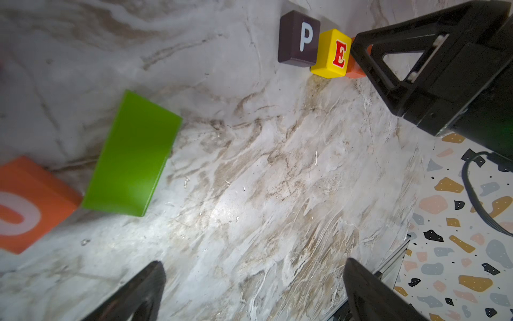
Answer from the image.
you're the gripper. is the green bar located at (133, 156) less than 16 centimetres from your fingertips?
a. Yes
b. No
a.
